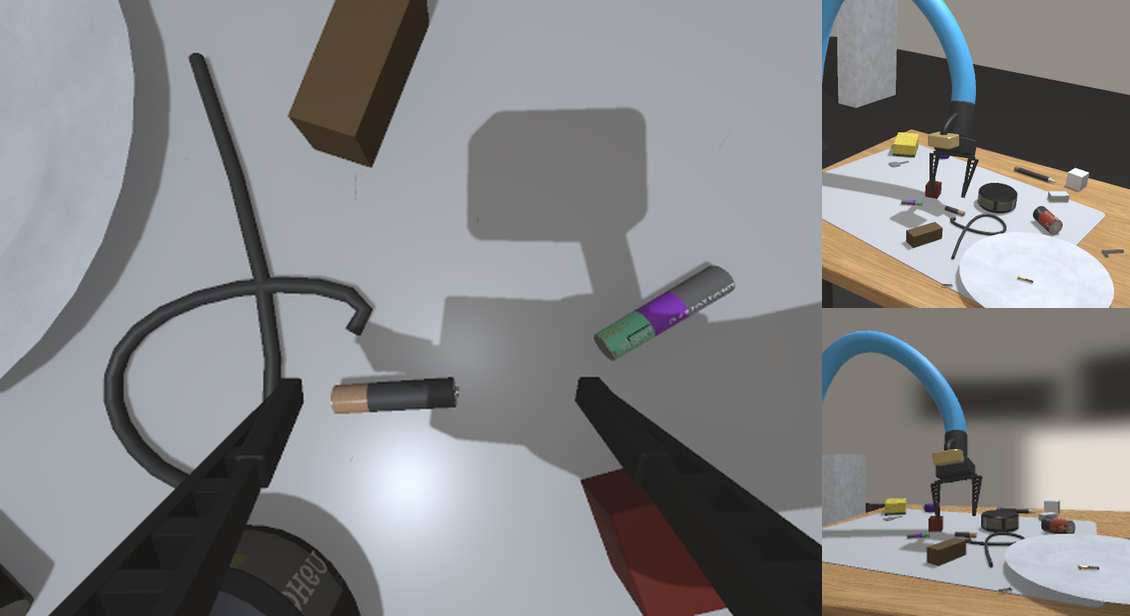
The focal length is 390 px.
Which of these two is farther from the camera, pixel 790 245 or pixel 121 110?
pixel 121 110

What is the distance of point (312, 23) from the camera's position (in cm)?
16.7

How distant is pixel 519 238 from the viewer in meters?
0.145

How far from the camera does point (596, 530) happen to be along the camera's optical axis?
0.435 feet

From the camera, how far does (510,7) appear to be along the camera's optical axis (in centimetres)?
15.4

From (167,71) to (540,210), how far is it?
0.173 meters

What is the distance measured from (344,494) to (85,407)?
0.383ft

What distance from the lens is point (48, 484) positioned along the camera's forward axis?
16.5 cm

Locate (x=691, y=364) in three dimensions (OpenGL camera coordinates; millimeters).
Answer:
(95, -19, -133)

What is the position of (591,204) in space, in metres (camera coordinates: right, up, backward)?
(0.065, 0.038, -0.143)

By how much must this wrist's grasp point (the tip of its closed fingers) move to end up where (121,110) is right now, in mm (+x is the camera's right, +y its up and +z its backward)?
(-124, 101, -52)

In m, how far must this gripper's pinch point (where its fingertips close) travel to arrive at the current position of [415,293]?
0.052

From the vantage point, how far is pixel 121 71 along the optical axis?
0.522ft

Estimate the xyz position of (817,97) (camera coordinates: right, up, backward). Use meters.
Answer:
(0.140, 0.072, -0.135)

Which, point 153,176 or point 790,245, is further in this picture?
point 153,176

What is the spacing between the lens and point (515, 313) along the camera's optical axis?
14.3 cm

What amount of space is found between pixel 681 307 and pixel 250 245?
0.506 ft

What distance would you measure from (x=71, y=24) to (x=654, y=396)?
0.913 feet

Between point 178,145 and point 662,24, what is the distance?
0.649 feet

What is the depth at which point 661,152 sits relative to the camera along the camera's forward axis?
0.141 m

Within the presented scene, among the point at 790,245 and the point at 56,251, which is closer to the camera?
the point at 790,245

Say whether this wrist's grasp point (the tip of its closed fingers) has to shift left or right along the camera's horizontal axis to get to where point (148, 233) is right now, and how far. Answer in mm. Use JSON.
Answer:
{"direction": "left", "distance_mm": 120}

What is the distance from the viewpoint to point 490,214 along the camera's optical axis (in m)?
0.148

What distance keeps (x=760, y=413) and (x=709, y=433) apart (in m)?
0.017
